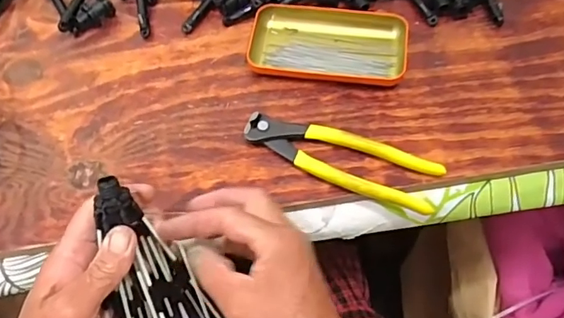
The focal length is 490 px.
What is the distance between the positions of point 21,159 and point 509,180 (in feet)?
1.40

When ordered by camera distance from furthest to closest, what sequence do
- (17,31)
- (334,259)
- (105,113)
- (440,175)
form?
(334,259) > (17,31) > (105,113) > (440,175)

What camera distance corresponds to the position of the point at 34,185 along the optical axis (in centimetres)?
42.5

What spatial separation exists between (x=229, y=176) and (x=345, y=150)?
0.10 meters

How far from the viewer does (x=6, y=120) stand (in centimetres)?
45.7

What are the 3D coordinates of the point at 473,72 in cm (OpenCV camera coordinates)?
(17.9, -8.1, 45.7)

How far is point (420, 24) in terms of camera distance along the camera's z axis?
0.48m

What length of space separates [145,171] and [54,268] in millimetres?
124

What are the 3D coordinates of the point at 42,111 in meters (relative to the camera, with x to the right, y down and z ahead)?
(-0.222, -0.044, 0.461)

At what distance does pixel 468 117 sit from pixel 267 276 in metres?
0.25

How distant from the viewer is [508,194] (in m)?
0.42

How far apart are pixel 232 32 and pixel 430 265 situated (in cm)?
61.0

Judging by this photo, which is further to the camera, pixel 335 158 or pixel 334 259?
pixel 334 259

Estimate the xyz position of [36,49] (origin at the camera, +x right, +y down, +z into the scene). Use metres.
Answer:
(-0.245, -0.109, 0.496)

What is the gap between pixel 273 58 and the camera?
1.563 feet

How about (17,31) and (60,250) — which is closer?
(60,250)

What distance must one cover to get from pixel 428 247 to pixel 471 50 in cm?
52.4

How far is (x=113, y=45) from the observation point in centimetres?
49.6

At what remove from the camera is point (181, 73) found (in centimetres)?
47.2

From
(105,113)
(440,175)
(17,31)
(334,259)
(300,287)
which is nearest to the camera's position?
(300,287)

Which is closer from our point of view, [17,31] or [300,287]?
[300,287]

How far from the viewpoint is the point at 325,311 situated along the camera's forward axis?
0.989 feet

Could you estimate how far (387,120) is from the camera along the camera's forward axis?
44.0 cm
